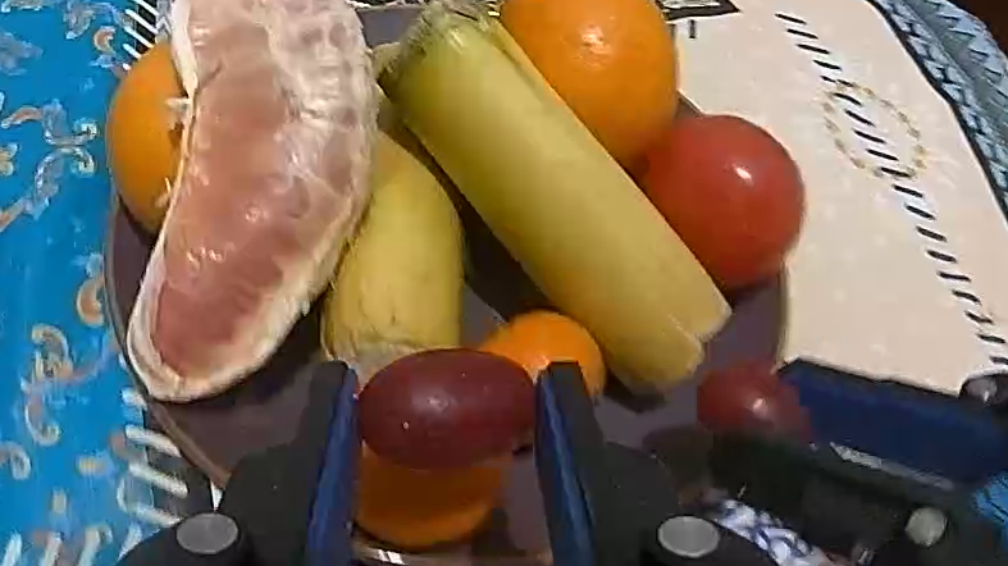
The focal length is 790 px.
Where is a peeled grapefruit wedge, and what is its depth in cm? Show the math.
Location: (269, 45)
Opposite edges: (180, 170), (366, 196)
Apparent size = sqrt((366 - 180)^2 + (196 - 170)^2) = 188 px
True size: about 4.3 cm
Depth = focal length * true size / apparent size = 790 * 4.3 / 188 = 18.1 cm
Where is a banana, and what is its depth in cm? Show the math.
Location: (397, 288)
Opposite edges: (349, 247), (461, 283)
Apparent size = sqrt((461 - 349)^2 + (283 - 247)^2) = 118 px
True size: about 2.8 cm
Depth = focal length * true size / apparent size = 790 * 2.8 / 118 = 18.7 cm
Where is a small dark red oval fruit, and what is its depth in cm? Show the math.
Location: (439, 410)
Opposite edges: (446, 350), (446, 469)
Apparent size = 469 - 350 = 119 px
True size: about 1.8 cm
Depth = focal length * true size / apparent size = 790 * 1.8 / 119 = 11.9 cm
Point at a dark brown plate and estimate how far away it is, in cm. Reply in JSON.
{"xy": [255, 415], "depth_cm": 18.1}
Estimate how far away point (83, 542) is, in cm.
15.8
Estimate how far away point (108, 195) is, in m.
0.214
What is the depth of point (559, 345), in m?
0.179
